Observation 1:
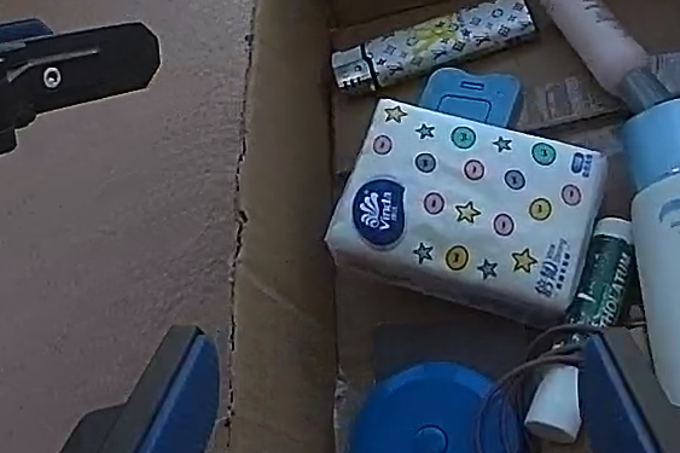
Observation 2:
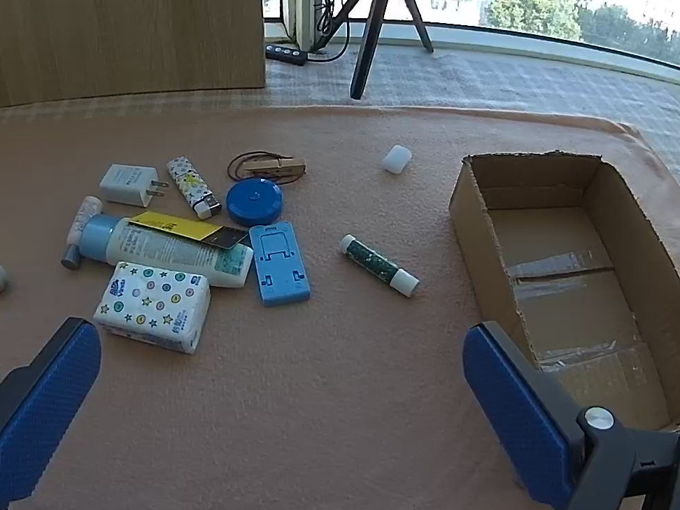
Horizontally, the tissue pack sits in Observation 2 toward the left.
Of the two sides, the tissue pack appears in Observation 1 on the right.
